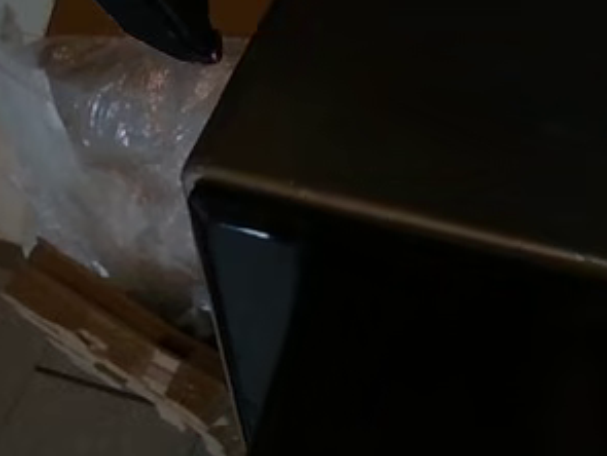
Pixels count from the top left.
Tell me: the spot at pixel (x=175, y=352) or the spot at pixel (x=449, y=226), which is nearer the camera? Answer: the spot at pixel (x=449, y=226)
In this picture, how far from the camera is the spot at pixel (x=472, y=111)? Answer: 7.6 cm
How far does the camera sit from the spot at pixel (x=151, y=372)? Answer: 96.8 cm
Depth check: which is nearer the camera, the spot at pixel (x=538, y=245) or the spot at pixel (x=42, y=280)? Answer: the spot at pixel (x=538, y=245)
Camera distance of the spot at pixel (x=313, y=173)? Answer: 7.6 cm
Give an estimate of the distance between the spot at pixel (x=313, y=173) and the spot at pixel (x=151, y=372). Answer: 92.3 cm
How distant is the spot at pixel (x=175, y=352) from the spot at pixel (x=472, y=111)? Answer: 92.7 cm
